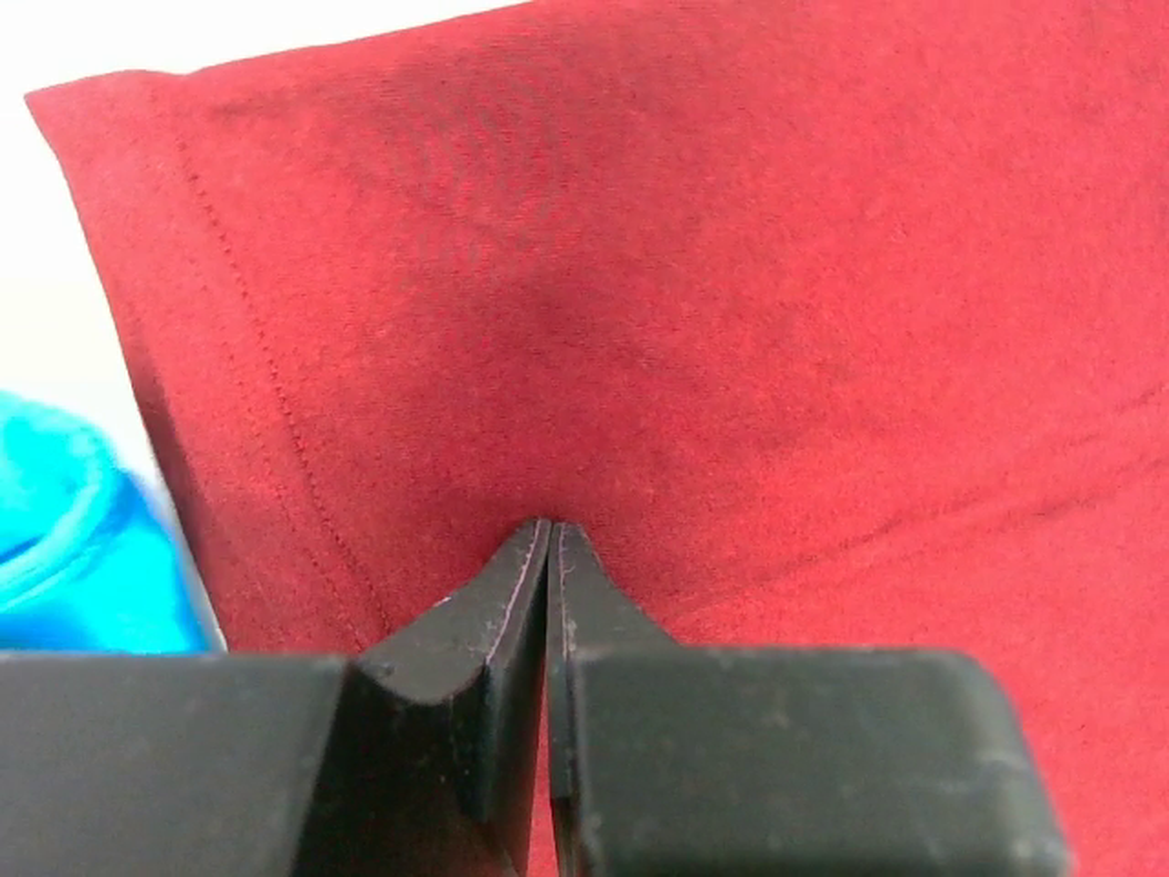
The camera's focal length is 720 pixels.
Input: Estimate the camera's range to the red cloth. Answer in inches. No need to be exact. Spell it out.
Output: Seven inches.
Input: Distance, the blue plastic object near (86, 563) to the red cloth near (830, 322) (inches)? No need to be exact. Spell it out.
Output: Six inches.
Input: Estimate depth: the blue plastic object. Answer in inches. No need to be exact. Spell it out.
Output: Five inches.
